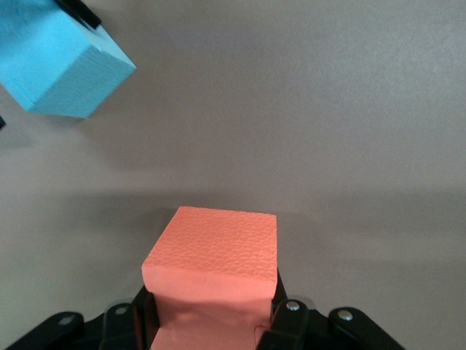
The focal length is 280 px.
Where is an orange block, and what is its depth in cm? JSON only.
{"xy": [209, 269], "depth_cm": 12.2}
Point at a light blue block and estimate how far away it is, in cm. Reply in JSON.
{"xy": [62, 65], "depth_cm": 16.0}
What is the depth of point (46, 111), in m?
0.177
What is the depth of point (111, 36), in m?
0.214
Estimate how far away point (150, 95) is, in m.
0.218
